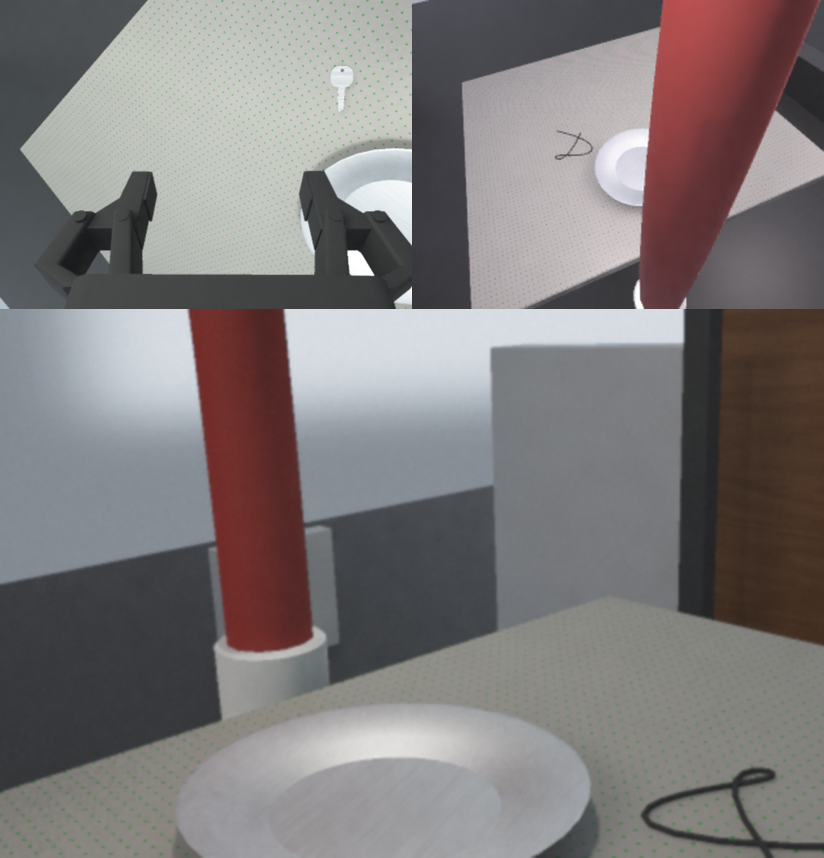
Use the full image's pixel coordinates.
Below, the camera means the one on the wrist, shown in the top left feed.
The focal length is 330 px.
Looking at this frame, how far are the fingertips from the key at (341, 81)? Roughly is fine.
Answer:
About 11 inches.
